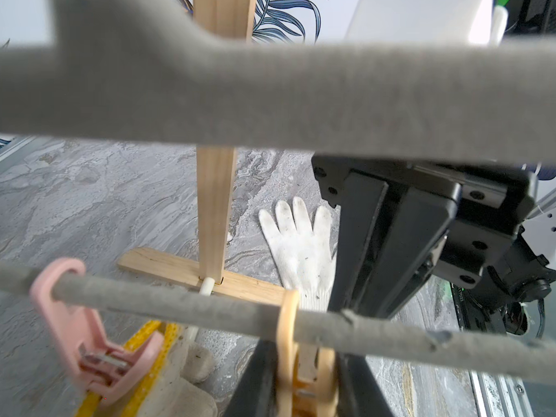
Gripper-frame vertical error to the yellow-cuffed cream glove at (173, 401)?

You'd move 21.5cm down.

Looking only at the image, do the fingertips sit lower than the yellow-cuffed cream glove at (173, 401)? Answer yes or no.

No.

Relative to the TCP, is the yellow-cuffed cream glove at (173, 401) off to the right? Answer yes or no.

no

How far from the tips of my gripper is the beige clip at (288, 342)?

I estimate 2.3cm.

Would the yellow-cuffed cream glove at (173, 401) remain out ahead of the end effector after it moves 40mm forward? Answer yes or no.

yes

